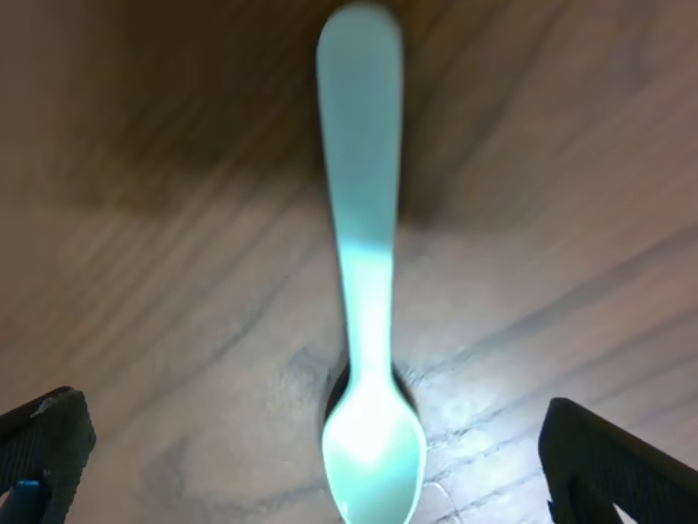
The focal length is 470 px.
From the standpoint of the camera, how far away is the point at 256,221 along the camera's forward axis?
141 mm

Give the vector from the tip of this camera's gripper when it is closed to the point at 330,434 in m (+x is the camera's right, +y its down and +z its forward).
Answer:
(0.002, 0.021, 0.057)

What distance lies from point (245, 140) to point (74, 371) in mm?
98

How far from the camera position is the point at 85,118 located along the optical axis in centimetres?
13.2

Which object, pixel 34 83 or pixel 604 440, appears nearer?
pixel 604 440

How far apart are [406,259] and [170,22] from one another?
9.6 centimetres

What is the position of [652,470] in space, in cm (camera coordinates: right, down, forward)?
(4.2, 2.9, 6.9)

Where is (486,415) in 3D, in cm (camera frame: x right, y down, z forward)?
(4.5, 5.0, 15.9)

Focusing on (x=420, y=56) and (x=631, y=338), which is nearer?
(x=420, y=56)

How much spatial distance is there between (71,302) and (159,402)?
0.146 feet

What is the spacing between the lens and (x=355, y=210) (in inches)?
5.27

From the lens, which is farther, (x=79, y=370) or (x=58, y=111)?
(x=79, y=370)

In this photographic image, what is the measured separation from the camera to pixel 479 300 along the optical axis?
5.87 inches

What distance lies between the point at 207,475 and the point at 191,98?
12.7cm

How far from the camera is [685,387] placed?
158 mm

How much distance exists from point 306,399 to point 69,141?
0.11 meters

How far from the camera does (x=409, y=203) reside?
14.1 centimetres

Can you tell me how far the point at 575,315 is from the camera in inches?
5.94

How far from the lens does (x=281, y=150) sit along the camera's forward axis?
0.14 metres

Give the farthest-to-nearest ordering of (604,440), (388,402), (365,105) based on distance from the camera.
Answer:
(388,402)
(365,105)
(604,440)

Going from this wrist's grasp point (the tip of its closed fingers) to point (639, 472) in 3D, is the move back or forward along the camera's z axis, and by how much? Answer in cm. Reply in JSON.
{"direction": "back", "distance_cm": 2.3}

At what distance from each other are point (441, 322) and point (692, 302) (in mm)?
75

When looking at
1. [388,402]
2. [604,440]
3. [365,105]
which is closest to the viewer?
[604,440]

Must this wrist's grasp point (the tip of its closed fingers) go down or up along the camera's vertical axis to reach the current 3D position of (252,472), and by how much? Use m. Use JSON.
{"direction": "down", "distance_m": 0.040}

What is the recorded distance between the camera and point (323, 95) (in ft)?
0.41

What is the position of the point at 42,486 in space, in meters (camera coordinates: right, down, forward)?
(-0.054, 0.040, 0.079)

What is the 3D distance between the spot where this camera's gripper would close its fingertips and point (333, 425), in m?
0.06
